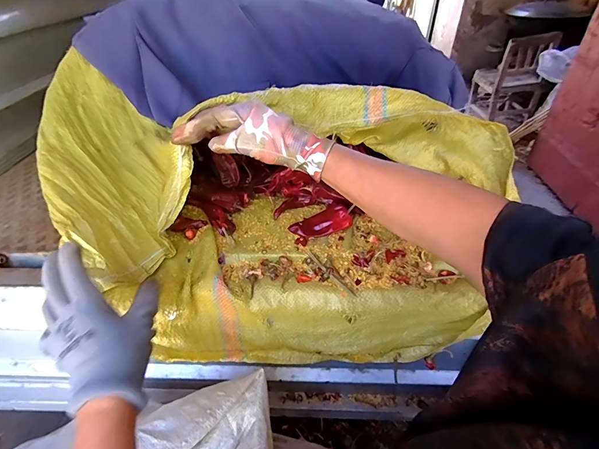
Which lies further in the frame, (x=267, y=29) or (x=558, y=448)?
(x=267, y=29)

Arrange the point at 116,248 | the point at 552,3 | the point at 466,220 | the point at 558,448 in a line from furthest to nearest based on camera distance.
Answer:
the point at 552,3
the point at 116,248
the point at 466,220
the point at 558,448

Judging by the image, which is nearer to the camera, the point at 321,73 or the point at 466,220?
the point at 466,220

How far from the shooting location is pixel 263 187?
576mm

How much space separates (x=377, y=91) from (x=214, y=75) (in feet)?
1.056

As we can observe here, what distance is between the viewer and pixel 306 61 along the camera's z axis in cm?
60.1

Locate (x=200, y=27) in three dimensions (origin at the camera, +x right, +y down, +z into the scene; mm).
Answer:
(-175, -350, 591)

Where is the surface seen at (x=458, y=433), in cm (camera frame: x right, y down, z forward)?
(14.0, 18.5, 29.4)

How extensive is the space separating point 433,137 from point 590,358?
395 millimetres

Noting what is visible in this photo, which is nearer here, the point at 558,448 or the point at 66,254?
the point at 558,448

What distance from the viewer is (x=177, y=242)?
19.56 inches

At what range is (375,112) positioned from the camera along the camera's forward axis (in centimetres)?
46.9

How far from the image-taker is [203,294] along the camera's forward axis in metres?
0.444

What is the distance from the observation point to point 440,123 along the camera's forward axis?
52.9 cm

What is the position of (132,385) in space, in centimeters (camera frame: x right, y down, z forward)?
(-13.9, 13.4, 27.7)

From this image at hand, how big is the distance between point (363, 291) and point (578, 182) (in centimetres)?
154.7

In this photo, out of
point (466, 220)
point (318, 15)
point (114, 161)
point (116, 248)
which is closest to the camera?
point (466, 220)

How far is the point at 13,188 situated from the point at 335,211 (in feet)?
1.953

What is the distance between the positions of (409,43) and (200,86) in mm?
390

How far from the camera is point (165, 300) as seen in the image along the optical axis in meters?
0.421

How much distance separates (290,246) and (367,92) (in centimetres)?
24.3

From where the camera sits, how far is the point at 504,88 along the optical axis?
80.18 inches

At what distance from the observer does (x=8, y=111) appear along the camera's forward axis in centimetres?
68.7
